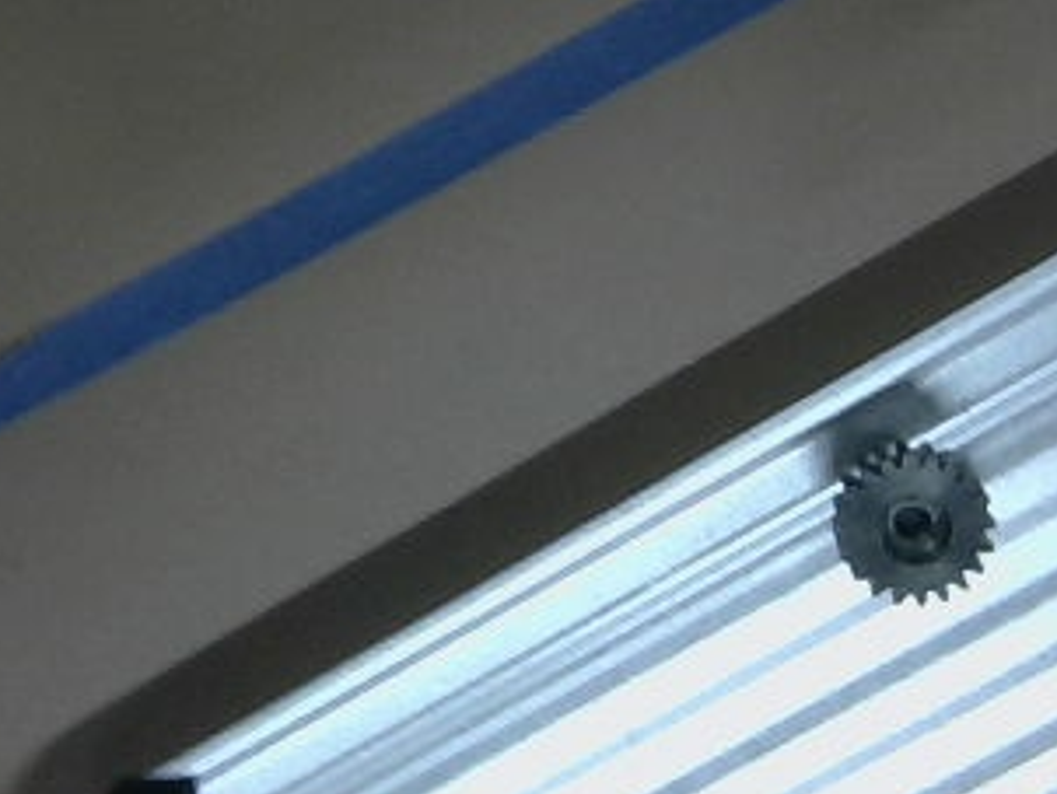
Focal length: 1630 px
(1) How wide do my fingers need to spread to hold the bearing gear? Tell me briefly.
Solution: 2.1 cm wide.
